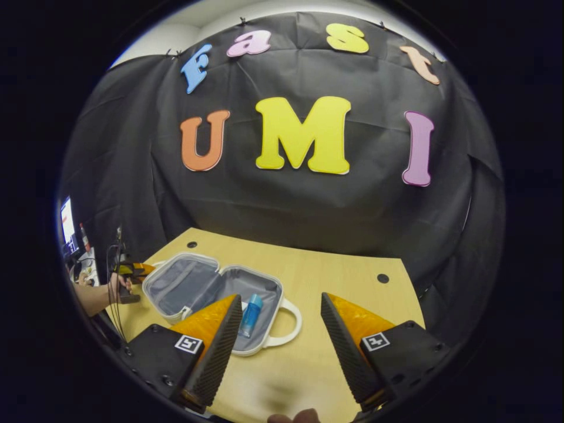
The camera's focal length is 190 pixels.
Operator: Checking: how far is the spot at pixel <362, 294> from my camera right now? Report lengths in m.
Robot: approx. 0.564m
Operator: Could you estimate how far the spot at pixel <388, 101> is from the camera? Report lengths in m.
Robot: approx. 0.556m
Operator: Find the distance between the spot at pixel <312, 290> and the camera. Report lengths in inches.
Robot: approx. 23.5in
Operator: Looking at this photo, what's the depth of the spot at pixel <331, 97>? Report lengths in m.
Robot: approx. 0.618m
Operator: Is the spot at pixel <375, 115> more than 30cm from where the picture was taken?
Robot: yes
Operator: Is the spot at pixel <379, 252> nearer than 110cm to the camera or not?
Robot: yes
